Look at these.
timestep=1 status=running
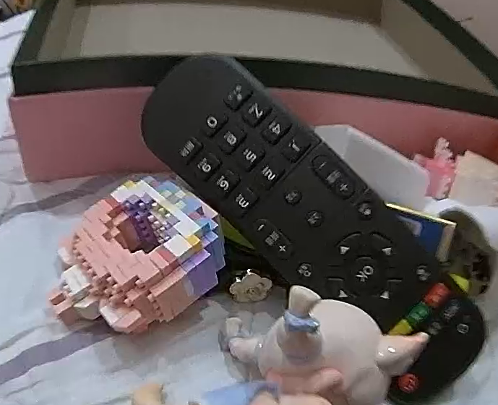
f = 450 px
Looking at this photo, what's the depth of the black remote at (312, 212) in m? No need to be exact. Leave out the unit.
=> 0.15
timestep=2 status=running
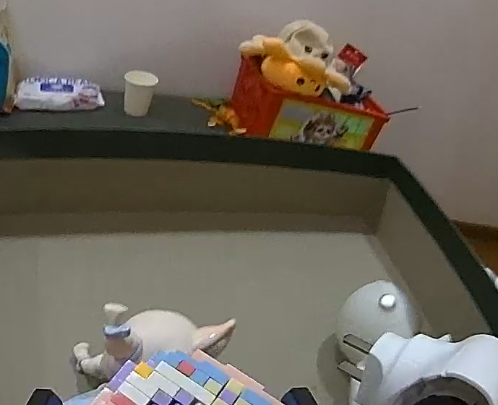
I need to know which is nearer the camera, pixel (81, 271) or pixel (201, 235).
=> pixel (81, 271)
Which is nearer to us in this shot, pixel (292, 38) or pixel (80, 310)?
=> pixel (80, 310)
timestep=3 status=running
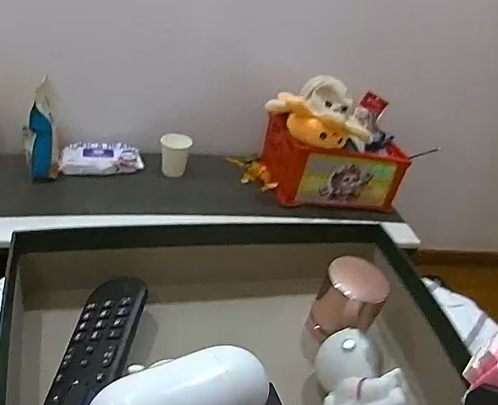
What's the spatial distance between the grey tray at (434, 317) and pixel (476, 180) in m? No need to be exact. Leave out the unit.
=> 1.46
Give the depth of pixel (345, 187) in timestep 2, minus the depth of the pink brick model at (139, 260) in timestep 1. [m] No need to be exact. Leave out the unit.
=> 0.16
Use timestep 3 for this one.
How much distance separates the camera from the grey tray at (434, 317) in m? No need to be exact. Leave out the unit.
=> 0.29
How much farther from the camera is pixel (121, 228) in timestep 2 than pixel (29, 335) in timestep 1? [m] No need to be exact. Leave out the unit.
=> 0.11
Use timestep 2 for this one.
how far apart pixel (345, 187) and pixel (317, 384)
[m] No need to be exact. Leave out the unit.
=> 0.14
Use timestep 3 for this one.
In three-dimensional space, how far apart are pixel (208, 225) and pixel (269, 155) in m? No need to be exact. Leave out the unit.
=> 0.87
